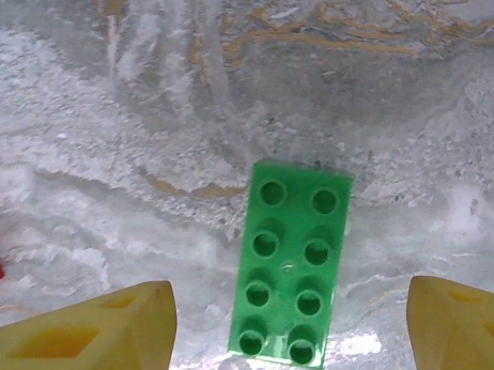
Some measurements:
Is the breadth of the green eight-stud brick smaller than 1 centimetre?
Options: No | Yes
No
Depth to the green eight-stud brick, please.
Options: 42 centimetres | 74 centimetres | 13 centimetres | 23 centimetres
13 centimetres
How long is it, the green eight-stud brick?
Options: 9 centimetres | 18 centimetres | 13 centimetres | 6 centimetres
6 centimetres
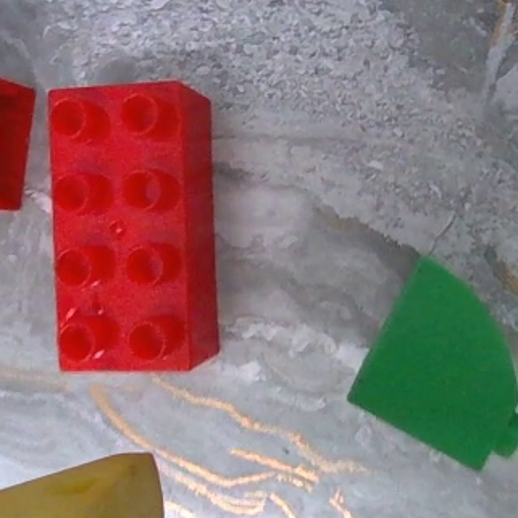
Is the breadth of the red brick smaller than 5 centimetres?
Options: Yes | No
Yes
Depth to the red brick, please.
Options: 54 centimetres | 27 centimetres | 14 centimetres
14 centimetres
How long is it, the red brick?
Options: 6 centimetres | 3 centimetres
6 centimetres
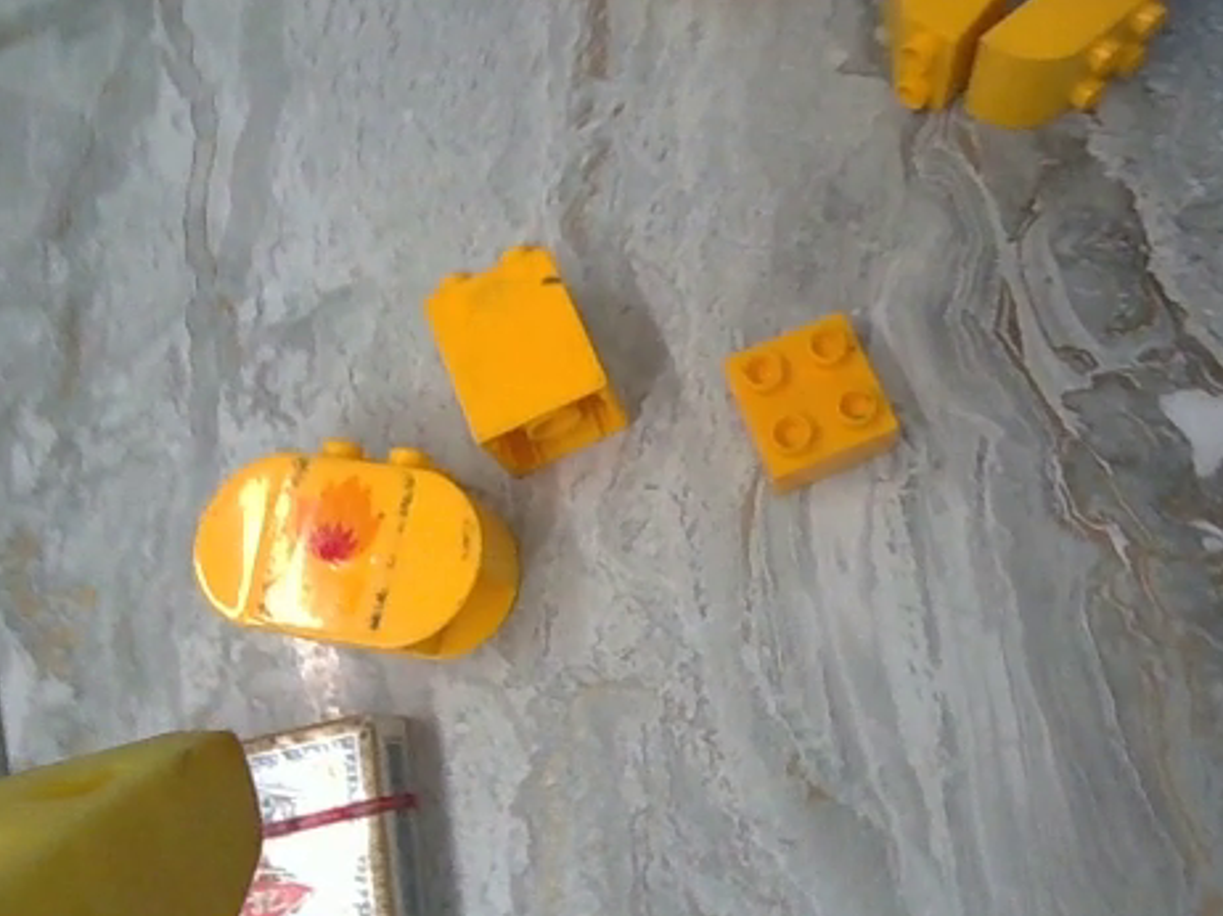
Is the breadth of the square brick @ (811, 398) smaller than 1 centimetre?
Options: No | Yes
No
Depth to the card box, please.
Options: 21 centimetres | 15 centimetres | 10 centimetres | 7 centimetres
21 centimetres
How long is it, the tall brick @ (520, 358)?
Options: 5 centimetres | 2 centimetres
5 centimetres
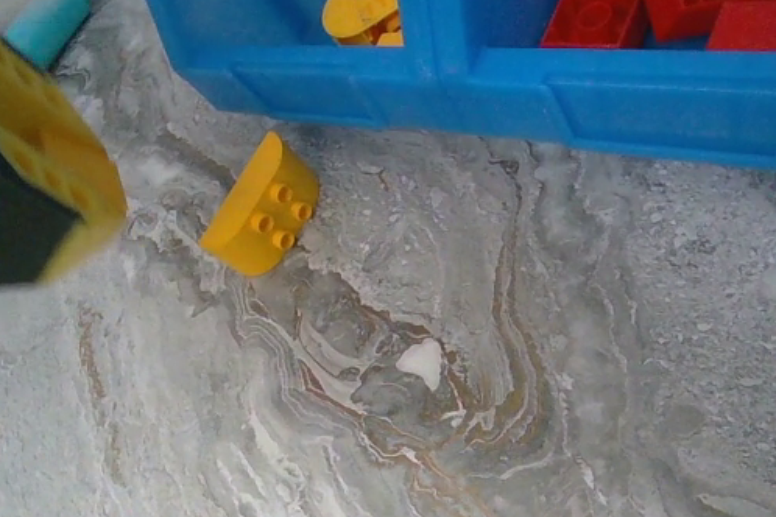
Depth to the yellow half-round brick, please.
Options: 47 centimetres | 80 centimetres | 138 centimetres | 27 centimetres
27 centimetres
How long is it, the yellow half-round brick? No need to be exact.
6 centimetres
